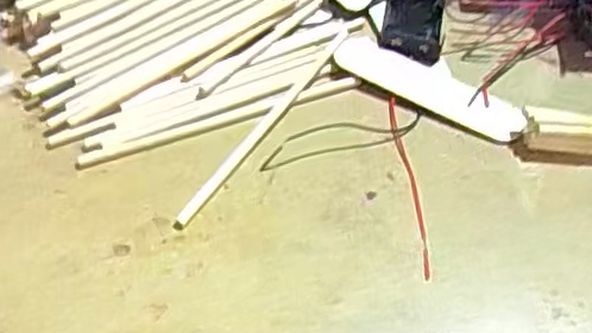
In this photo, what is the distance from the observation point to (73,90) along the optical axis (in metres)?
0.368

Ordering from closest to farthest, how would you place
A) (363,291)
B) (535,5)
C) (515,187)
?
(363,291) → (515,187) → (535,5)

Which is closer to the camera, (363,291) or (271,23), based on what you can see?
(363,291)

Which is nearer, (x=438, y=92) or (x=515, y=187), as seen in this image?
(x=515, y=187)

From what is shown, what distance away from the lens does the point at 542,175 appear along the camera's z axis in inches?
14.02

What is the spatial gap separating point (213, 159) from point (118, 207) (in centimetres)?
5.0

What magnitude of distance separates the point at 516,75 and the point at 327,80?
10.5 cm

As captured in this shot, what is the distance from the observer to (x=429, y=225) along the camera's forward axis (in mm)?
331

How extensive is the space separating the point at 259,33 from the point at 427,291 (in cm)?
17.6

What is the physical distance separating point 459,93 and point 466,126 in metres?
0.023

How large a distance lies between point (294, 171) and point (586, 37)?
0.187 meters

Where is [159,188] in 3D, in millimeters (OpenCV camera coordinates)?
(-62, 10, 338)

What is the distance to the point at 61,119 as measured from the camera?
1.180 ft

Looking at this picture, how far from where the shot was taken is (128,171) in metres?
0.345

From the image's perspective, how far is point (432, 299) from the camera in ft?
1.005

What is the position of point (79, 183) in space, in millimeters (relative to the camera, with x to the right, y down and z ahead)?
(-100, 8, 340)

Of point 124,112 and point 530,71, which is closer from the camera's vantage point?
point 124,112

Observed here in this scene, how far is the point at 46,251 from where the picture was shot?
0.313m

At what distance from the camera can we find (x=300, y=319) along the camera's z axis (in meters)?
0.297

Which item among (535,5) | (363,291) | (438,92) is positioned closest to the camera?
(363,291)

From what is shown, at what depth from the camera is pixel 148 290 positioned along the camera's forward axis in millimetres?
303

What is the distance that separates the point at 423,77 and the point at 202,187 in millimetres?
136

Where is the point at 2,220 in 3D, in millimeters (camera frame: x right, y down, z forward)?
(-128, 24, 324)
